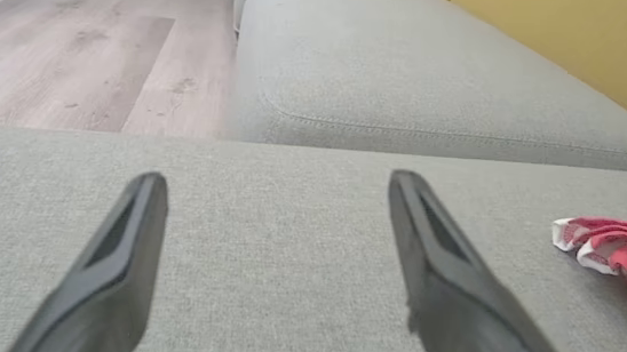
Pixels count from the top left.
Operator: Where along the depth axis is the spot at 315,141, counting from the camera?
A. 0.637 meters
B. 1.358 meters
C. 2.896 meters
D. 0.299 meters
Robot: A.
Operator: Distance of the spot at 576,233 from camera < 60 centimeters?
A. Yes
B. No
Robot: A.
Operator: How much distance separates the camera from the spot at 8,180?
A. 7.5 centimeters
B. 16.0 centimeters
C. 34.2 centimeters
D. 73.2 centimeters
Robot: C.
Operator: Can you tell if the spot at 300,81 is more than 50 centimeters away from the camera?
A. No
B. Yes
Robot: B.
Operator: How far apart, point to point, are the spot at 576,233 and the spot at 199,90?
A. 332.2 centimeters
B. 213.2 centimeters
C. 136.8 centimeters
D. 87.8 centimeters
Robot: C.
